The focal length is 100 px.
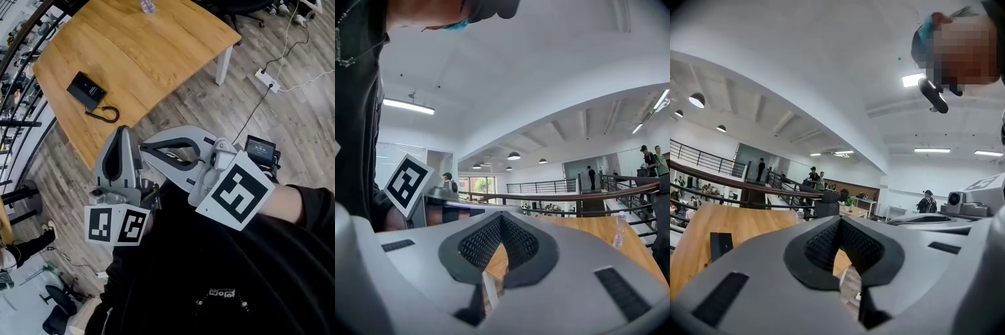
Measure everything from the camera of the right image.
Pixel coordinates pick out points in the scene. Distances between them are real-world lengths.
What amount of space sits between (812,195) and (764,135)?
6.177 metres

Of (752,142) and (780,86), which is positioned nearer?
(780,86)

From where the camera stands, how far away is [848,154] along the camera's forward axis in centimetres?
510.0

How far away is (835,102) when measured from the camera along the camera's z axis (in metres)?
1.783

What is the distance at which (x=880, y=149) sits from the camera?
351.4cm

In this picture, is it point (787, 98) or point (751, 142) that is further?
point (751, 142)

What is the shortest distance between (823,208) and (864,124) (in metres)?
2.399

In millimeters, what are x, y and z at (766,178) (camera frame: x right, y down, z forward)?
(-4740, 762, 5799)

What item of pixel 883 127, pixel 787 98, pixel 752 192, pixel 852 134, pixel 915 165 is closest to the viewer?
pixel 752 192

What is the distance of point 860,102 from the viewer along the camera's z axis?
237.4 centimetres

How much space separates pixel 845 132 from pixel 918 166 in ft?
12.714

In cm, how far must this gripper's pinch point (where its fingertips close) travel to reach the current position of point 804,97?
171.4

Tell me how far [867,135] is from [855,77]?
5.127 feet

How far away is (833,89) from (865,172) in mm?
4351

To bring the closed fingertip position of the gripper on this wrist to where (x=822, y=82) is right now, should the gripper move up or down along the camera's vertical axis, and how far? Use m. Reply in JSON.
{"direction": "up", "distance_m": 1.635}

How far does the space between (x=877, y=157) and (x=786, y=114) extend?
4235mm

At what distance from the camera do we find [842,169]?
6163mm

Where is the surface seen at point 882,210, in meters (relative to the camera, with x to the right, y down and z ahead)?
(2.086, 2.048, 4.143)

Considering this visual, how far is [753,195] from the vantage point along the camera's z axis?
3.095 feet

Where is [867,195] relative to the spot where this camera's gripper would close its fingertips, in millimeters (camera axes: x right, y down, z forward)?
(1526, 1397, 4768)

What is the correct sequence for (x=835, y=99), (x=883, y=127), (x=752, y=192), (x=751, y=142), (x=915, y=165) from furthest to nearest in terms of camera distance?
1. (x=751, y=142)
2. (x=915, y=165)
3. (x=883, y=127)
4. (x=835, y=99)
5. (x=752, y=192)

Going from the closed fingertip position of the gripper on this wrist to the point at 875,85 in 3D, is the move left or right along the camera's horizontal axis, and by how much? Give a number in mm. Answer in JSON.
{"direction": "right", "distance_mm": 882}

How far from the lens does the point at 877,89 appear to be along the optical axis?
76.21 inches

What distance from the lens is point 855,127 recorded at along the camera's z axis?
2.266 meters

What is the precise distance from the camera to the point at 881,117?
2.663 meters

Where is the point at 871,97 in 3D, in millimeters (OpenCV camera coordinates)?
(895, -1868, 2197)

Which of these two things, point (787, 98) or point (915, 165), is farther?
point (915, 165)
